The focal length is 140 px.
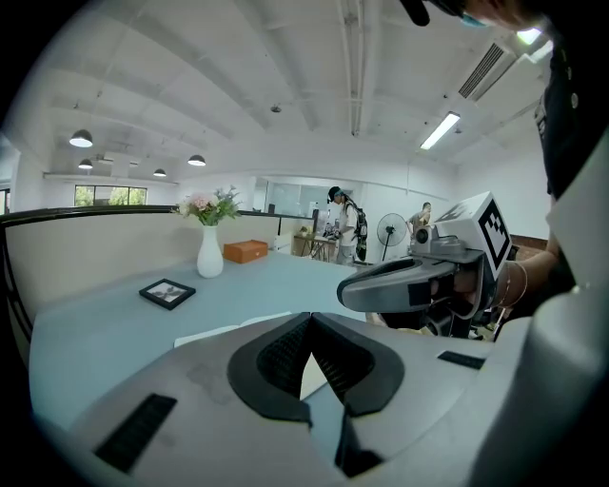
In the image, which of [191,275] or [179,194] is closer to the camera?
[191,275]

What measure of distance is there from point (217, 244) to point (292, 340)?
559 millimetres

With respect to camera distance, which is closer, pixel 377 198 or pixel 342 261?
pixel 342 261

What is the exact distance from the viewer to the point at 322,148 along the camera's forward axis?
3418 mm

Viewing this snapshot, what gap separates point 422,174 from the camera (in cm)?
291.1

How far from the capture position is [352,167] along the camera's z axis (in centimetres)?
331.9

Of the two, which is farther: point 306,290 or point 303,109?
point 303,109

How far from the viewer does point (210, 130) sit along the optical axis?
3092 mm

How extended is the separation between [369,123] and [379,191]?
5.552 ft

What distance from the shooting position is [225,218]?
80.0 centimetres

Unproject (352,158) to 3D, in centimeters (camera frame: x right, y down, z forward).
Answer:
(114.9, -215.3, 328.3)

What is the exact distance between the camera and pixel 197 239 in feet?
2.060

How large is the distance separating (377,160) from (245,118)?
3621 millimetres

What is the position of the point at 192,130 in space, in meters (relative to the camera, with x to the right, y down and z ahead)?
(-3.303, -3.223, 2.838)

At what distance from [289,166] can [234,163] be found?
1921 mm

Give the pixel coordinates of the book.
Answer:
(214, 334)

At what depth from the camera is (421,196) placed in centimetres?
302.0

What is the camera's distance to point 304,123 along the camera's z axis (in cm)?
314.2
